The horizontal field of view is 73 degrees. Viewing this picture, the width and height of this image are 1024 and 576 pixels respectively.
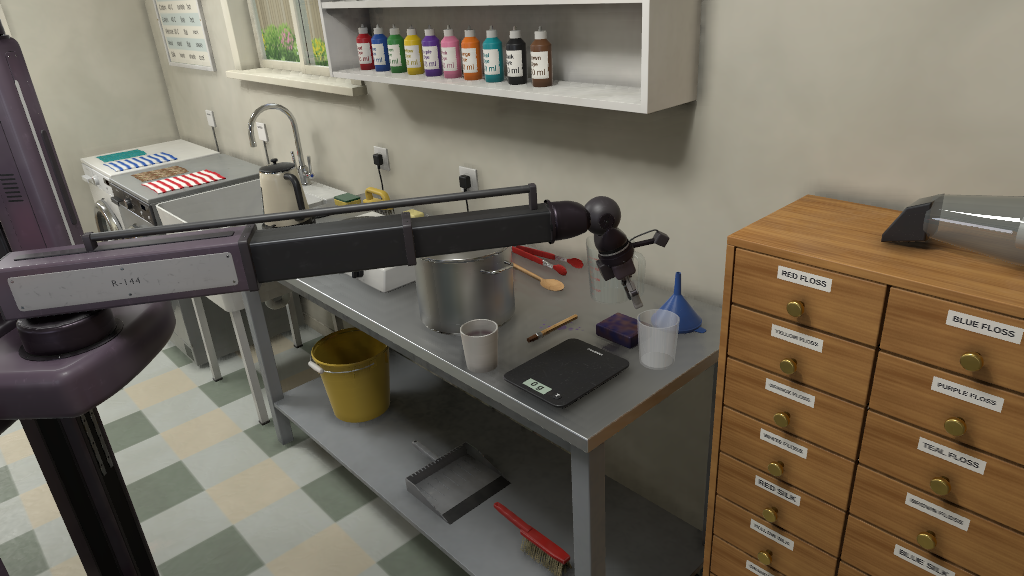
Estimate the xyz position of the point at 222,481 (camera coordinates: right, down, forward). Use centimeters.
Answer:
(-106.9, 71.5, 254.6)

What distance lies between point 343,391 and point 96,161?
2.349 metres

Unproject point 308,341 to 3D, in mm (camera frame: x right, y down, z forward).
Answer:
(-1034, 272, 3502)

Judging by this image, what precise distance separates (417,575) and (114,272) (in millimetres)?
1358

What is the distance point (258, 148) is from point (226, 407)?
1269 millimetres

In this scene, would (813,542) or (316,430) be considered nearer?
(813,542)

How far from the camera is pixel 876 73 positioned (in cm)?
124.1

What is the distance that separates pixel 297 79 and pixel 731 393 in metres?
2.200

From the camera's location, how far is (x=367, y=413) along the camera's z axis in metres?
2.475

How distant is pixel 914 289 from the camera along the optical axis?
3.296ft

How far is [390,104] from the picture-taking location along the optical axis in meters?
2.417

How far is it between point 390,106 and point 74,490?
150.5 cm

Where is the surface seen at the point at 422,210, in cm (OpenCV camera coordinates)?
(-32.3, -28.0, 249.0)

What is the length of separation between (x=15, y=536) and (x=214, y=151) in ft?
6.983

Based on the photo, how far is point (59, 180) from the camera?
4.205 ft

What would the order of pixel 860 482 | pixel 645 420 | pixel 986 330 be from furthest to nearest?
pixel 645 420 > pixel 860 482 > pixel 986 330

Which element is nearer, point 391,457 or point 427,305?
point 427,305

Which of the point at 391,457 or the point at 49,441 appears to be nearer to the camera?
the point at 49,441

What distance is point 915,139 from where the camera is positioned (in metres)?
1.230

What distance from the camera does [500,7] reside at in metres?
1.860

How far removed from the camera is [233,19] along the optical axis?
3.119 m

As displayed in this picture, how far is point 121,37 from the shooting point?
3.865 m

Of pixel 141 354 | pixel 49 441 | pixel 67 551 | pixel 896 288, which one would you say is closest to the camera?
pixel 896 288
